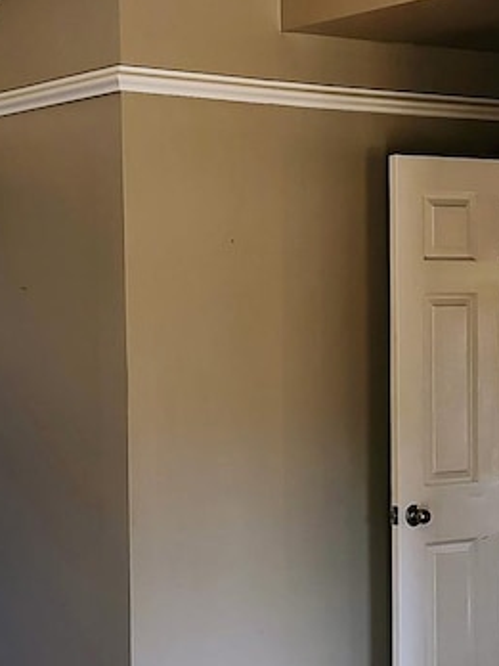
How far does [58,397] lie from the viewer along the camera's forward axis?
489 centimetres

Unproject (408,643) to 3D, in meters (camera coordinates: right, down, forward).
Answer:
(0.49, 0.96, 4.97)

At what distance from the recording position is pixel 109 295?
468cm

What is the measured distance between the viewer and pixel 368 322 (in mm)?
5195

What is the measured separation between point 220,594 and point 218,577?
0.17ft

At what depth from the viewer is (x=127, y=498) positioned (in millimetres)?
4623

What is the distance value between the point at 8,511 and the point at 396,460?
1243mm

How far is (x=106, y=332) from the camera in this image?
15.4 feet

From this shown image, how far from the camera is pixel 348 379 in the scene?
5156mm

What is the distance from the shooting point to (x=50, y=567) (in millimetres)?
4924

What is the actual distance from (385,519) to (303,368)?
0.61m

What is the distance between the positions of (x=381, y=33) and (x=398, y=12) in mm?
330

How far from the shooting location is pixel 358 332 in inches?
204

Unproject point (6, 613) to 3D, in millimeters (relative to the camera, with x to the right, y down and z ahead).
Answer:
(-781, 899, 5123)

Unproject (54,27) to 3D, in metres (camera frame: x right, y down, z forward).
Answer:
(-0.58, -0.91, 4.88)

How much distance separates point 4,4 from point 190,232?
3.21 ft

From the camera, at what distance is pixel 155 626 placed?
467cm

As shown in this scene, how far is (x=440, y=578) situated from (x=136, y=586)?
1.01m
